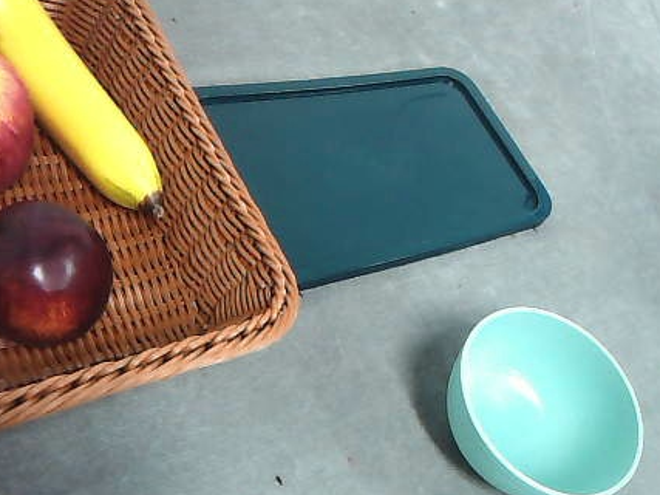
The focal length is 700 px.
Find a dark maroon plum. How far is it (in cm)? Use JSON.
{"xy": [40, 273], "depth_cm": 30.6}
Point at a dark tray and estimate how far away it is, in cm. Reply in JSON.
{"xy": [360, 166], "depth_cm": 50.9}
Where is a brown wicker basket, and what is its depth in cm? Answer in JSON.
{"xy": [214, 212], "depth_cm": 38.5}
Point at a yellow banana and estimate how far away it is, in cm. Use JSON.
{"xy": [67, 92], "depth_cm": 38.0}
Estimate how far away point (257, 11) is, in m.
0.550
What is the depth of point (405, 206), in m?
0.507
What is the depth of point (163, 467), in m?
0.356
